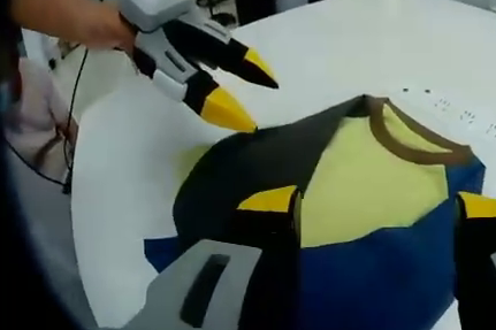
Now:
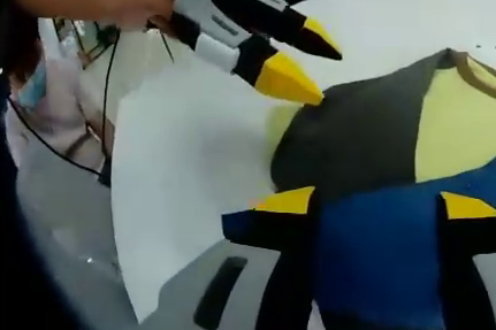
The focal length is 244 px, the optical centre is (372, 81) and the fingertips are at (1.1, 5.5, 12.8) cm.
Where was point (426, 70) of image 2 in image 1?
[332, 120]
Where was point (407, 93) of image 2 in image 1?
[306, 145]
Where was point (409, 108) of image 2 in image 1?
[304, 162]
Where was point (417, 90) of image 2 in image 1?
[317, 142]
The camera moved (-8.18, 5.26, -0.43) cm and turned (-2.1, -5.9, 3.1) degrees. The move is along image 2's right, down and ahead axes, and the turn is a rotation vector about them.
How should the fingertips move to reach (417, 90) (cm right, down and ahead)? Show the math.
In image 1: (317, 142)
Lens distortion: small
Without the rotation = (317, 142) rotated by (2.1, 5.9, -3.1) degrees = (346, 134)
Disparity in x = 346 - 417 = -71 px
Pixels from centre = 346 - 372 = -26 px
Depth = (focal length * move right - pixels from centre * move ahead) / disparity = (244 * (-8.18) - (-26) * (-0.43)) / (-71) = (-1995.92 - 11.18) / (-71) = -2007.1 / (-71) = 28.3 cm
Right of the camera = (x - centre x) * depth / focal length = (417 - 372) * 28.3 / 244 = 5.2 cm
Down from the camera = (y - centre y) * depth / focal length = (90 - 81) * 28.3 / 244 = 1.0 cm
From the fingertips = (right, down, depth) - fingertips = (5.2, 1.0, 28.3) - (1.1, 5.5, 12.8) = (4.1, -4.5, 15.5) cm
Between the fingers? no
